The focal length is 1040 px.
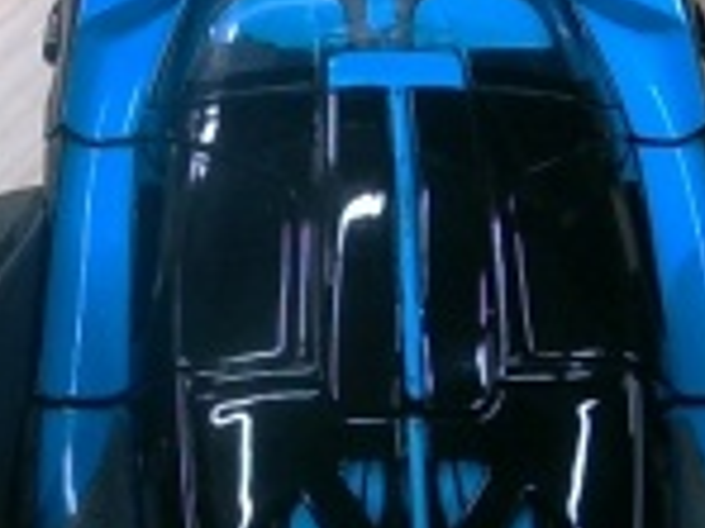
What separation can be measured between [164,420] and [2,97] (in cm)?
13.0

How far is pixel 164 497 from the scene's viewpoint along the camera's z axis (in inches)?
2.88

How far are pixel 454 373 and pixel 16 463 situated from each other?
33mm

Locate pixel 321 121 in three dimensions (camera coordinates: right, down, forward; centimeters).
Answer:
(-0.3, -1.2, 8.3)

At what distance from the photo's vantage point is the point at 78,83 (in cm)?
8.9

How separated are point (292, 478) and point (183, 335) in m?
0.013

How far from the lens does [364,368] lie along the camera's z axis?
7.5 cm

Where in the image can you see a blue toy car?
[383,211]

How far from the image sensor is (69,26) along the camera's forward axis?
0.092 m

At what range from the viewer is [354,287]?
0.252ft

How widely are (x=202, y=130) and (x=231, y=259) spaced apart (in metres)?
0.012

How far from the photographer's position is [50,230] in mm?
86

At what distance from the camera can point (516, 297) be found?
78 mm

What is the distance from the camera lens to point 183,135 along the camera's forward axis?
0.085 meters

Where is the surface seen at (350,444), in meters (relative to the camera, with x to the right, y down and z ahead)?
(0.000, 0.012, 0.073)
